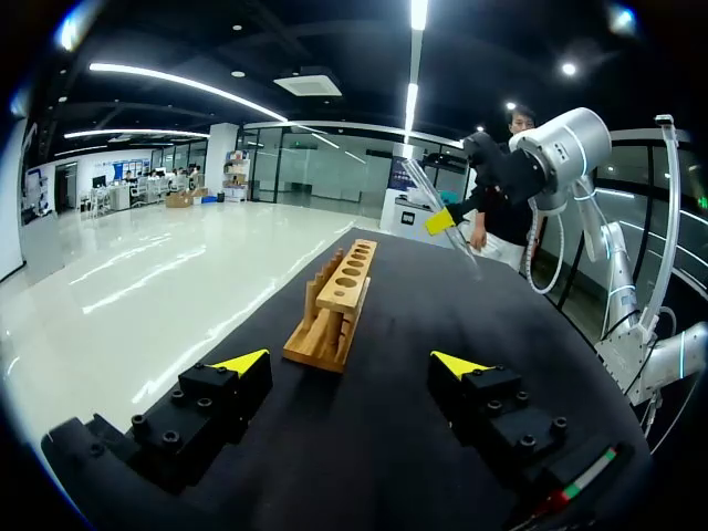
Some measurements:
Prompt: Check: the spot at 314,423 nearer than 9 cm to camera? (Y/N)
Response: N

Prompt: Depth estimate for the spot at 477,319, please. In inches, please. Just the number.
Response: 15.2

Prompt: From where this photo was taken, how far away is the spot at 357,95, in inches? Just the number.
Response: 131.7

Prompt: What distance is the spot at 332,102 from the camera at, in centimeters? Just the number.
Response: 373.3

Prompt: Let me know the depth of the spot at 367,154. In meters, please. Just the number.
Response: 5.212

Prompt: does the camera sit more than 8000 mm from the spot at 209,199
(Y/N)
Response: N

